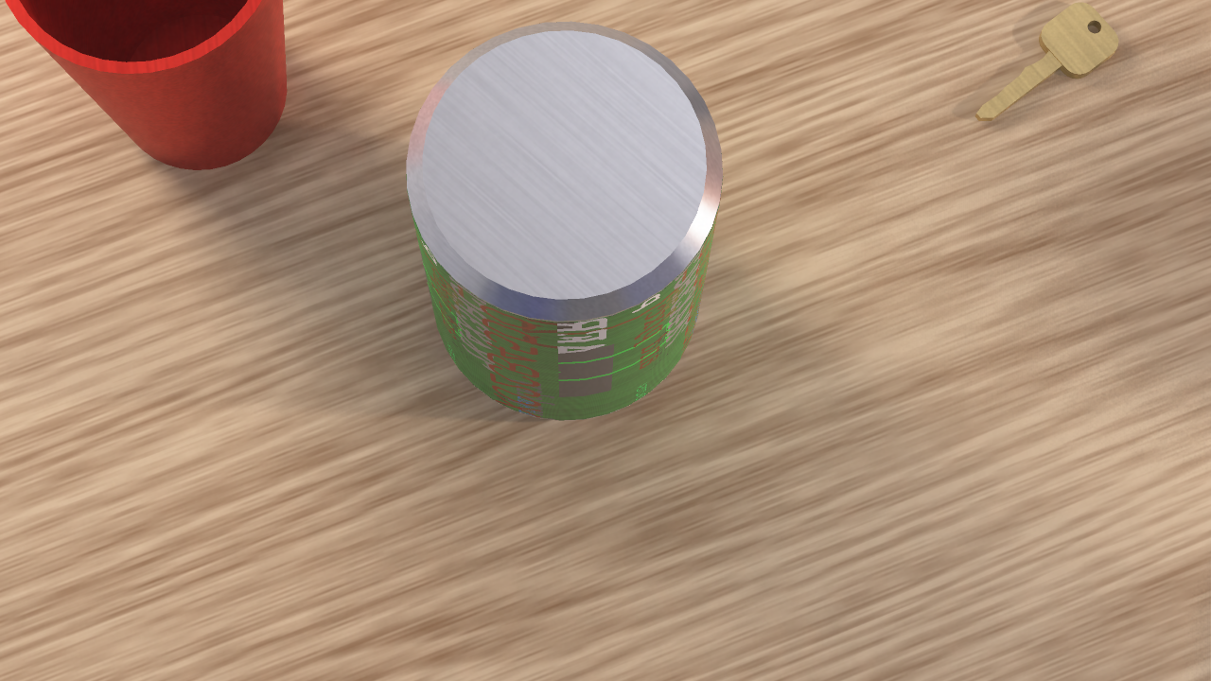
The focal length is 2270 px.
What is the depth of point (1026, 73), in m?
0.649
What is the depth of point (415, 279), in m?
0.634
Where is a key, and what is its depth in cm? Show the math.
Position in the image: (1061, 53)
Opposite edges: (977, 118), (1104, 20)
Size in pixels = √((1104 - 977)² + (118 - 20)²) = 160 px
Real size ≈ 4.8 cm
Depth = focal length × real size / size in pixels = 2270 × 4.8 / 160 = 68.1 cm
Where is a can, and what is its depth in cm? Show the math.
Position in the image: (565, 216)
Opposite edges: (420, 251), (721, 187)
Size in pixels = √((721 - 420)² + (251 - 187)²) = 308 px
Real size ≈ 7.2 cm
Depth = focal length × real size / size in pixels = 2270 × 7.2 / 308 = 53.1 cm
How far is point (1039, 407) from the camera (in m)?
0.627
